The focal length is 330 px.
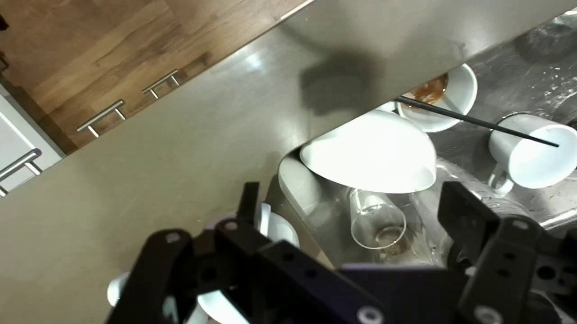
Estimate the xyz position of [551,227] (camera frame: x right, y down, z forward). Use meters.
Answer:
(0.408, 0.102, 0.519)

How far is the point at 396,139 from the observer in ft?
1.096

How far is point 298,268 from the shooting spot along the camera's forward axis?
87 mm

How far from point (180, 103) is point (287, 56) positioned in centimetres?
9.7

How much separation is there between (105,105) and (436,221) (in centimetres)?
128.4

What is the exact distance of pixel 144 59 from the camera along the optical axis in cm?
118.3

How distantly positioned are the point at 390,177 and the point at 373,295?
1.208 feet

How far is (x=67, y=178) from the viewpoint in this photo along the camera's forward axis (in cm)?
31.2

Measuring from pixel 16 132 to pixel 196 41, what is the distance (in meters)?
0.723

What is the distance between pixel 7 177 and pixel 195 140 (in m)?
1.126

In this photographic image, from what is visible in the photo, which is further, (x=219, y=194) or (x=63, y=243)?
(x=63, y=243)

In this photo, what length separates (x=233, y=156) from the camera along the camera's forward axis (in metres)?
0.293

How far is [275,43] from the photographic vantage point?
9.76 inches

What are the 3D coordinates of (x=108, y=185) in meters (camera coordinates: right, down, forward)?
(-0.172, 0.022, 0.313)

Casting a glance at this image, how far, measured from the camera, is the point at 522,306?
0.071 meters

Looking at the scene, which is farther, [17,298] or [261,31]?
[261,31]

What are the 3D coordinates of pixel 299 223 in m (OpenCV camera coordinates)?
(0.008, 0.059, 0.323)

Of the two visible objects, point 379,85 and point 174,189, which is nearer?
point 379,85

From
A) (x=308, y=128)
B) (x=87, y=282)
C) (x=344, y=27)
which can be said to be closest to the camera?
(x=344, y=27)

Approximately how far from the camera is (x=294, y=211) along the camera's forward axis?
31.8cm

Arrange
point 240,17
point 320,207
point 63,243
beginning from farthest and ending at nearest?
1. point 240,17
2. point 320,207
3. point 63,243

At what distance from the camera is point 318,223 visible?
1.563ft

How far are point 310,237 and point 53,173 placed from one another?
251 mm
